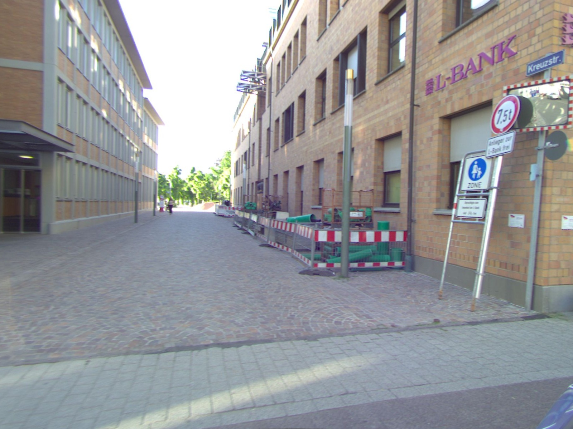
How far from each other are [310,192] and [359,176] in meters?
5.41

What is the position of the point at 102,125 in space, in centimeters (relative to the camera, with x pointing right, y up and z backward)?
(-1193, 557, -2337)

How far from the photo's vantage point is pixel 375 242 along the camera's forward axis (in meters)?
9.37

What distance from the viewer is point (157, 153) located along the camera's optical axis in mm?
54262

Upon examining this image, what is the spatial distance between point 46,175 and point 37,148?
3.64ft

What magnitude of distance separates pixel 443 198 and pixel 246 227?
40.1ft

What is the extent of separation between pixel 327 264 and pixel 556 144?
4.85 meters

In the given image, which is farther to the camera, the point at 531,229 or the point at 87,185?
the point at 87,185

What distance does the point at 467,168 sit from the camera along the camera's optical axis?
242 inches

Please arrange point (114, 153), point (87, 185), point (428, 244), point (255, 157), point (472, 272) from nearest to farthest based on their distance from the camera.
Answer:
point (472, 272), point (428, 244), point (87, 185), point (114, 153), point (255, 157)

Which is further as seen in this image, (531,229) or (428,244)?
(428,244)

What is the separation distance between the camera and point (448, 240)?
24.9ft

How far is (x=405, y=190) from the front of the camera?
923cm

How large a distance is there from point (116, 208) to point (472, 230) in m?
26.1

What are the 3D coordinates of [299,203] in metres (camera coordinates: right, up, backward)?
(0.75, 0.60, -19.62)

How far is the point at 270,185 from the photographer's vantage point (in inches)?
1041

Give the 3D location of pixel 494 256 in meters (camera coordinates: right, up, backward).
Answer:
(3.81, -0.75, -6.44)

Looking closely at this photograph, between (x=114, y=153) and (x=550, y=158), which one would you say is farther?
(x=114, y=153)

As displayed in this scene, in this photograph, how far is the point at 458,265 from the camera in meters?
7.31

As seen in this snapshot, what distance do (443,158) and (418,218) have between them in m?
1.53

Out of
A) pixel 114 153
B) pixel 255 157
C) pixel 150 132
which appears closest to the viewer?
pixel 114 153

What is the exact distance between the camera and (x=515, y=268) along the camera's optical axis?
6412 millimetres

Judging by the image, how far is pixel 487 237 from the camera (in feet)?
17.9
